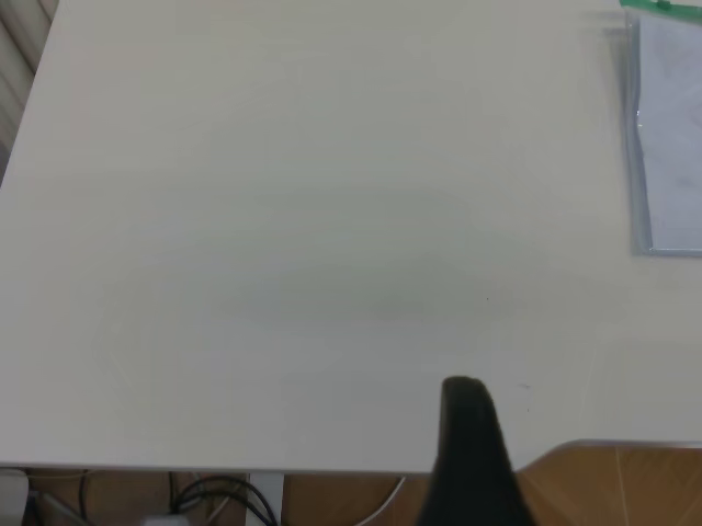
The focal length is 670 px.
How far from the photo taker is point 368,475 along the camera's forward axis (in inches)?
17.04

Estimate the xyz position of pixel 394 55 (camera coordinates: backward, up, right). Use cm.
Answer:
(-59.6, 19.1, 3.2)

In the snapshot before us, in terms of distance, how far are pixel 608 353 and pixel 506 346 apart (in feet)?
0.226

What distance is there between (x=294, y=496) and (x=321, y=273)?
84.5 centimetres

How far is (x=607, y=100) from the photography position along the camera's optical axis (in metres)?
0.563

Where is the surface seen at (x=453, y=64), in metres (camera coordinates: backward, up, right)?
(-0.589, 0.181, 0.083)

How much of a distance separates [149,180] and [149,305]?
0.363 ft

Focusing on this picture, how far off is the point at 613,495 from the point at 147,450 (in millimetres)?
1003

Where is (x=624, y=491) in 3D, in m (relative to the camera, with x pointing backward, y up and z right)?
(-1.203, -0.392, 0.471)

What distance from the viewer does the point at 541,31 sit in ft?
1.981

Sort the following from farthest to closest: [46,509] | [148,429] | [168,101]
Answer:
[46,509]
[168,101]
[148,429]

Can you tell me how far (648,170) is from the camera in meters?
0.527

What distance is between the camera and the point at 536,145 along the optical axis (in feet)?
1.793

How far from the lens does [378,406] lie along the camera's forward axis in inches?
17.70

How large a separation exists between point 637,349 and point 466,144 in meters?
0.206

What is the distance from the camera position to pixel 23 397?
18.00 inches

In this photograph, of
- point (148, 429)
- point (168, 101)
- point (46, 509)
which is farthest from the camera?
point (46, 509)

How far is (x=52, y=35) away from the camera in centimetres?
61.5

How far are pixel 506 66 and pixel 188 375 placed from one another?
0.371 meters

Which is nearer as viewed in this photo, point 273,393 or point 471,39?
point 273,393

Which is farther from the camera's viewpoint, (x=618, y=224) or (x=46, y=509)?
(x=46, y=509)

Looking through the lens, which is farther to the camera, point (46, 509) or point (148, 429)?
point (46, 509)

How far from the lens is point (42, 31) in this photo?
698 millimetres
